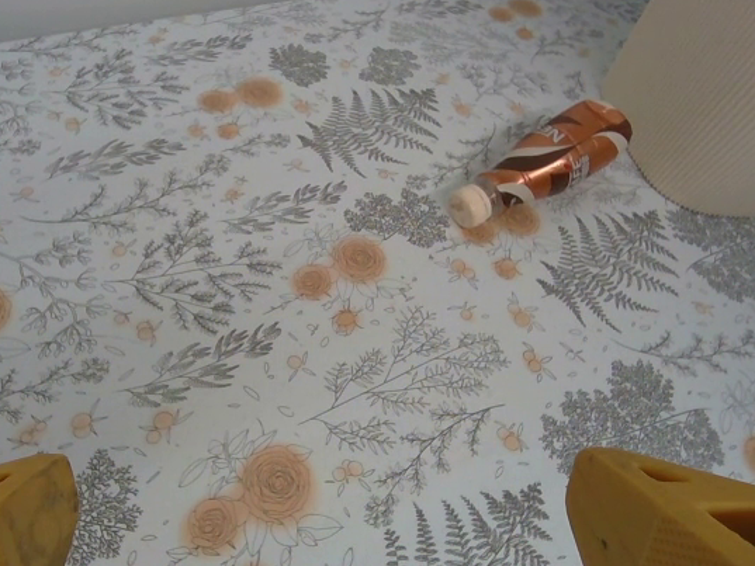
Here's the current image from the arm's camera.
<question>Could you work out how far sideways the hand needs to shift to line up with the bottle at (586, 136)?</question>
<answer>216 mm to the right</answer>
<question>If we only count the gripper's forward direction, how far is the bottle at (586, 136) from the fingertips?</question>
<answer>378 mm</answer>
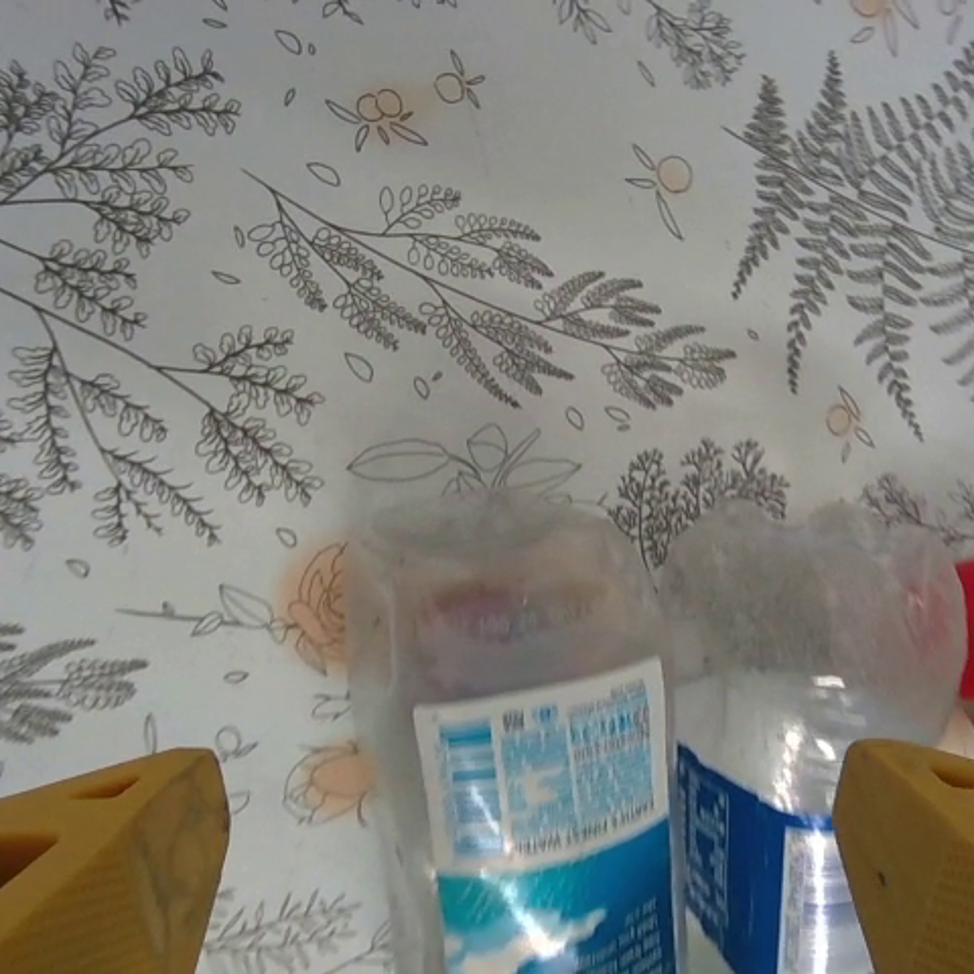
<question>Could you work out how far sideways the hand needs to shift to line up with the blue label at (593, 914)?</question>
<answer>10 mm to the right</answer>
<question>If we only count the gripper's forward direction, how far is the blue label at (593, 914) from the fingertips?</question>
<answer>16 mm</answer>
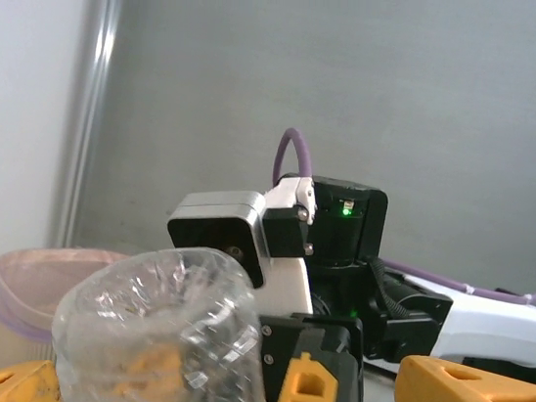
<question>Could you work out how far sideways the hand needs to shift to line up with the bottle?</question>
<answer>22 mm to the left</answer>
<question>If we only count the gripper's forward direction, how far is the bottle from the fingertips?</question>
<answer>6 mm</answer>
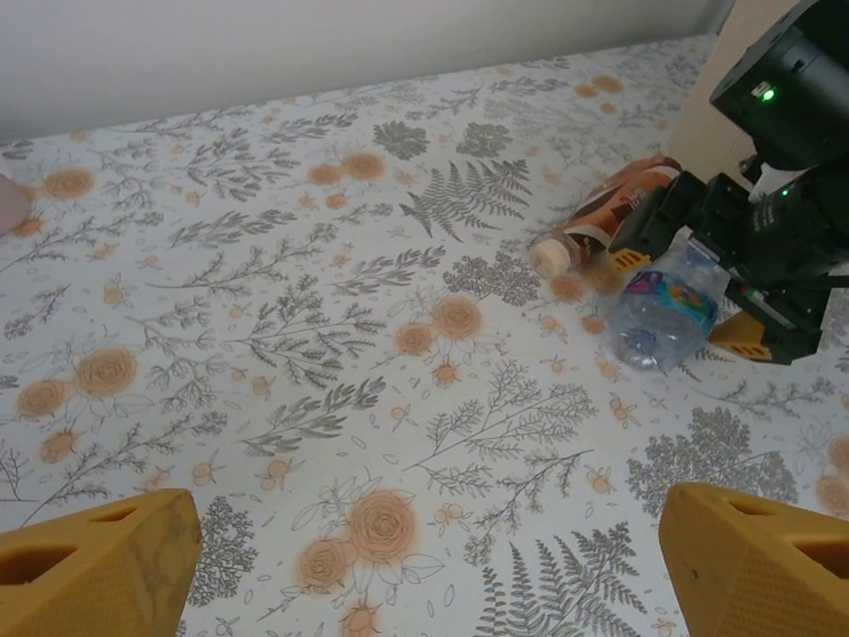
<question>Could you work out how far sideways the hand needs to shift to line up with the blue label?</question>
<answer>181 mm to the right</answer>
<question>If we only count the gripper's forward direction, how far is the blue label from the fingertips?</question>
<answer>288 mm</answer>
